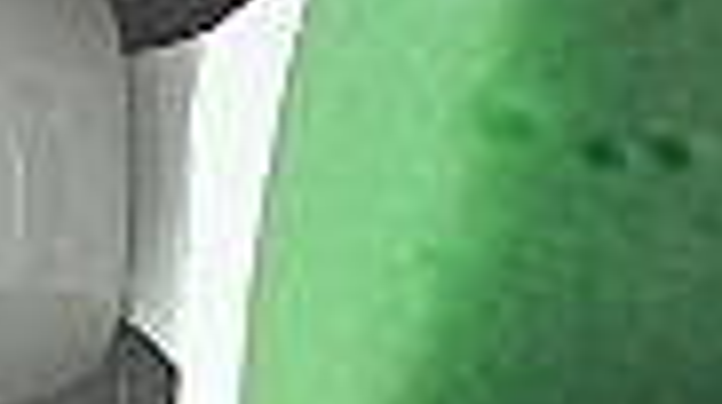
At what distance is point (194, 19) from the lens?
717 mm

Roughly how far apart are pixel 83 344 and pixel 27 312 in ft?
0.205

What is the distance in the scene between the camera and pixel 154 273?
20.26 inches

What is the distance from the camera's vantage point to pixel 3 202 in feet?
1.470

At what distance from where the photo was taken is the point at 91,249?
1.639ft

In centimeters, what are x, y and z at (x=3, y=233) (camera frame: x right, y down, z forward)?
(-24.0, 2.1, 45.2)

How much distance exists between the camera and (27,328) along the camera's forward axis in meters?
0.483

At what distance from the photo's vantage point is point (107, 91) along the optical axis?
49.5cm

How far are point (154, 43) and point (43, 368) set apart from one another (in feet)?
1.121

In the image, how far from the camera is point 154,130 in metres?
0.504

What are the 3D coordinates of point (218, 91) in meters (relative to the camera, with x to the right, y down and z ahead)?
(-0.084, -0.065, 0.405)

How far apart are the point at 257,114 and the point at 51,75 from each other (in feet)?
0.596

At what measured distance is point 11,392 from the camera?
50.3 cm

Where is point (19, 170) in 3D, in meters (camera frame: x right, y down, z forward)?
(-0.229, -0.021, 0.453)

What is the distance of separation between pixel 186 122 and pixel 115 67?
0.251 ft

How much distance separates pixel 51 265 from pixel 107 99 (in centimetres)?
12.6

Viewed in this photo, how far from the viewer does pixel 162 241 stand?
502 mm

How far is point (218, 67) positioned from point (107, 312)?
0.235 metres
